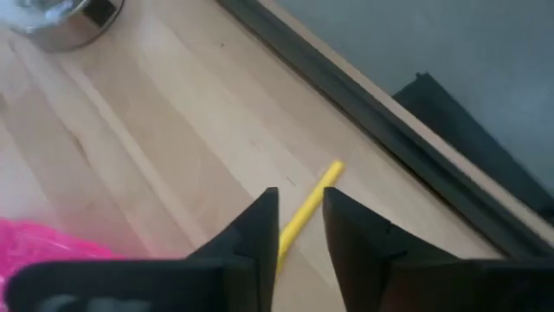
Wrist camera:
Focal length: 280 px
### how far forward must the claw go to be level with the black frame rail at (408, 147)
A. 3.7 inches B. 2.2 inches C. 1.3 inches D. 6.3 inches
A

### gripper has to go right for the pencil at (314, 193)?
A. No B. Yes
B

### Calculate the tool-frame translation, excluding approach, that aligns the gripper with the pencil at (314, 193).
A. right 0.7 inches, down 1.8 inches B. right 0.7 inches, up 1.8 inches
A

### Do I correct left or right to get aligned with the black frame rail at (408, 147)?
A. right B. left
A

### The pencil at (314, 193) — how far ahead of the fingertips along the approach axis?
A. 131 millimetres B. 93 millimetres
B

